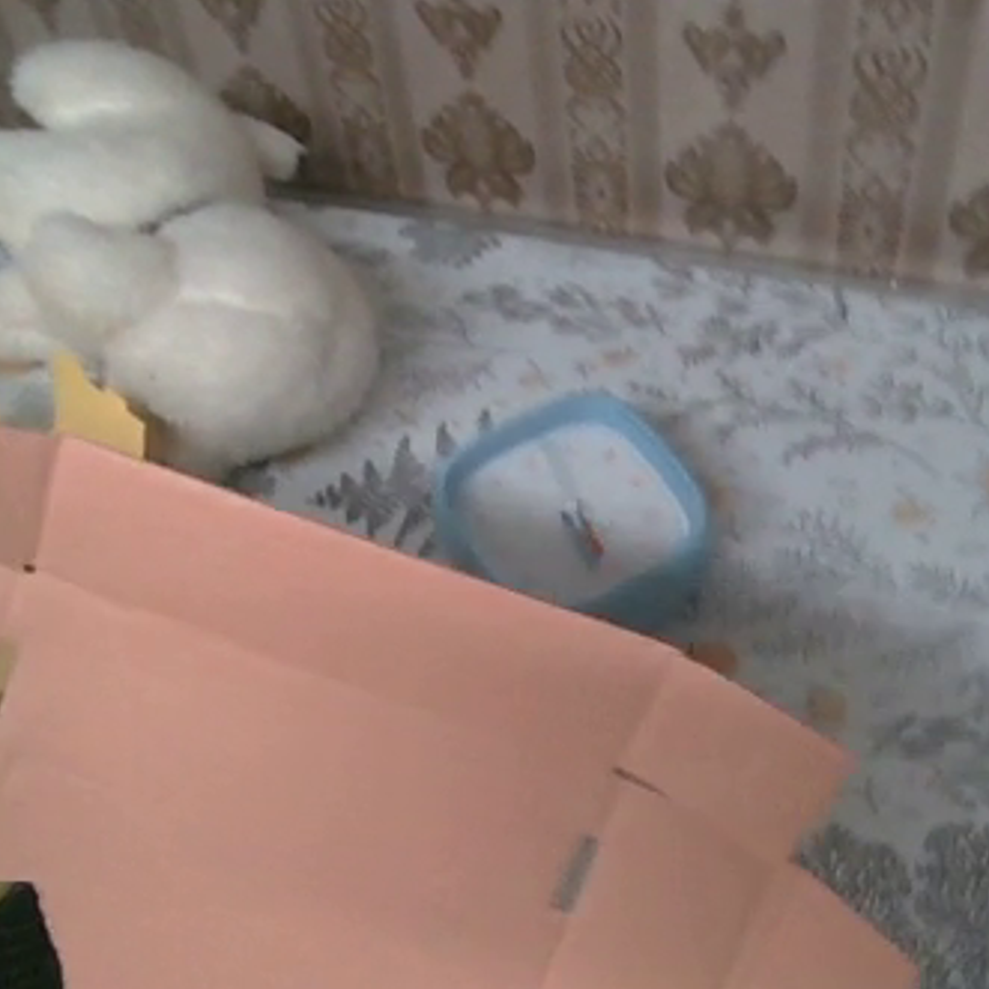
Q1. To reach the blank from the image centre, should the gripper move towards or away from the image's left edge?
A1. towards

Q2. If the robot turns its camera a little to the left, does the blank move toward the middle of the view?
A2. yes

